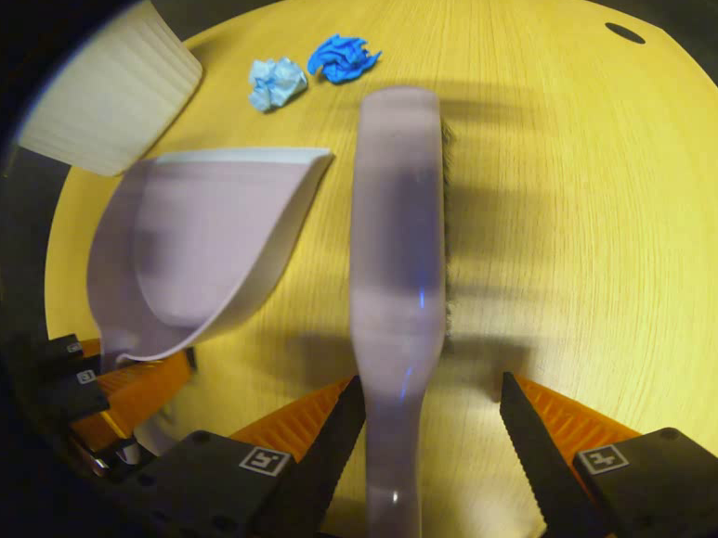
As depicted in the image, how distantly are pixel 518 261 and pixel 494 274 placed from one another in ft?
0.052

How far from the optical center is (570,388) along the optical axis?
0.123 m

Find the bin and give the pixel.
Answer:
[113, 101]

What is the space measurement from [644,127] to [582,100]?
0.183ft

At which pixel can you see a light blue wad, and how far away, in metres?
[276, 83], 0.179 metres

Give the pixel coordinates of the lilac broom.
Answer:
(397, 254)

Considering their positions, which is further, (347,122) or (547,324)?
(347,122)

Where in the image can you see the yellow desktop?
(620, 236)

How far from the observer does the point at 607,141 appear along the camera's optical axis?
0.128 meters

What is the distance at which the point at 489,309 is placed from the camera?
0.143 m

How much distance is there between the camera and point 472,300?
146 mm

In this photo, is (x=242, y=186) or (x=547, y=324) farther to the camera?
(x=242, y=186)

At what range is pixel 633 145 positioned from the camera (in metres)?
0.121

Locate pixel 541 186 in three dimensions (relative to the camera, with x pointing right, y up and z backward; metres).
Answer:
(0.102, 0.055, -0.141)

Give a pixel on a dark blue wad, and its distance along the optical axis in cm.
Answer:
(343, 57), 16.8 cm

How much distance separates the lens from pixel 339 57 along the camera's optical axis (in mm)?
167

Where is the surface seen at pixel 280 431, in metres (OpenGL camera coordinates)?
(-0.034, -0.069, -0.096)

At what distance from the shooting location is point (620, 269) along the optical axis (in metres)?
0.121

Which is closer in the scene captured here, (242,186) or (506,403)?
(506,403)

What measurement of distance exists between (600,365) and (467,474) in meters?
0.112

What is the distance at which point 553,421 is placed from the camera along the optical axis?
3.26 inches

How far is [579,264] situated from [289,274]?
17.0 centimetres
